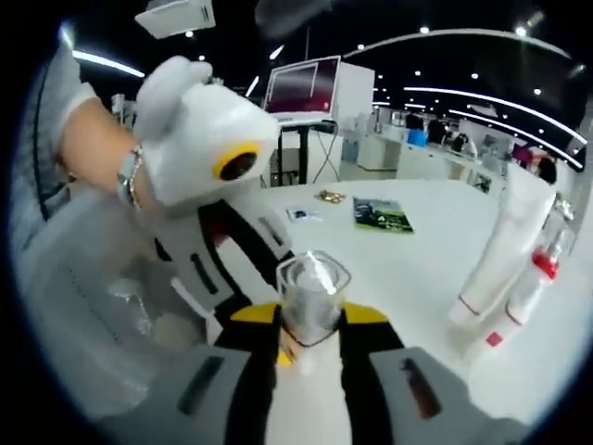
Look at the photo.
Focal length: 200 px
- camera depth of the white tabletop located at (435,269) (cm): 25
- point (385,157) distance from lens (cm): 346
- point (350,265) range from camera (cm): 26
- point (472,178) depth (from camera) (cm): 244
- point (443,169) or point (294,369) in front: point (294,369)
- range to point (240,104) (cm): 8
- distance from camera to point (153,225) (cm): 9
